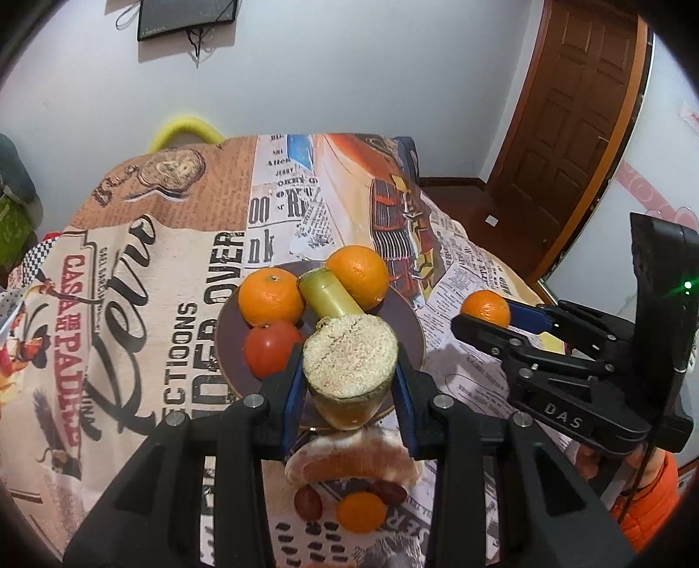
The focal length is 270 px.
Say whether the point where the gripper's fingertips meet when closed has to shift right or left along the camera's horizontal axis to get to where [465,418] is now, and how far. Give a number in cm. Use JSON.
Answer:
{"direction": "right", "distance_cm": 3.3}

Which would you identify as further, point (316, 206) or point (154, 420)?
point (316, 206)

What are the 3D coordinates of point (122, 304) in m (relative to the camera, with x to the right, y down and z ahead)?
(-0.242, 0.025, 0.208)

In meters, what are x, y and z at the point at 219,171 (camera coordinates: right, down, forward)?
(-0.227, -0.190, 0.398)

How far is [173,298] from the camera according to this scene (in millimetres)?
252

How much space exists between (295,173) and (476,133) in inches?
71.49

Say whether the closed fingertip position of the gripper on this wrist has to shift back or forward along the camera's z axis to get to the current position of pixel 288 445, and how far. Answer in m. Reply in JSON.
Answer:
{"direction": "back", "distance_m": 0.066}

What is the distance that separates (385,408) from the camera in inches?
7.39

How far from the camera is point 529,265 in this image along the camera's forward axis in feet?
4.68

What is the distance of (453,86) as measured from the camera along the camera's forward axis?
4.061 feet

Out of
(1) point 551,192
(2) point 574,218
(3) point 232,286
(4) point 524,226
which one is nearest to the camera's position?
(3) point 232,286

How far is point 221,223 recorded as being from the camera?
344 millimetres

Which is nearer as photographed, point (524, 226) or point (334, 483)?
point (334, 483)

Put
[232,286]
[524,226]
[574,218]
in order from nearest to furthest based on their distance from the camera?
[232,286]
[574,218]
[524,226]

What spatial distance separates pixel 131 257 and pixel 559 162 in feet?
7.00

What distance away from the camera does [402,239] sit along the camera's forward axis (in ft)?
1.26

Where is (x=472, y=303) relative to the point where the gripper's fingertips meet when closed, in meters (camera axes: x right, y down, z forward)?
(0.083, -0.020, 0.036)

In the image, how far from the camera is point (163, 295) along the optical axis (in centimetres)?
25.0

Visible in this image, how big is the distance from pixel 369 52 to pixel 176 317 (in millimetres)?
1370

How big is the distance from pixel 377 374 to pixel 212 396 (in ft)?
0.56

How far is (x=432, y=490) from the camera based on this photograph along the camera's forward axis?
0.535 feet

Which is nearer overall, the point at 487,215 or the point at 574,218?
the point at 574,218

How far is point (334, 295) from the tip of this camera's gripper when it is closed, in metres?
0.09

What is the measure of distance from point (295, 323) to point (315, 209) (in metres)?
0.20

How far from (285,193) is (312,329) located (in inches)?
9.33

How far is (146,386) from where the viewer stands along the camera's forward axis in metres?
0.18

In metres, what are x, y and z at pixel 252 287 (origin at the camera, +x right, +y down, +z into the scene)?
(-0.086, 0.005, 0.227)
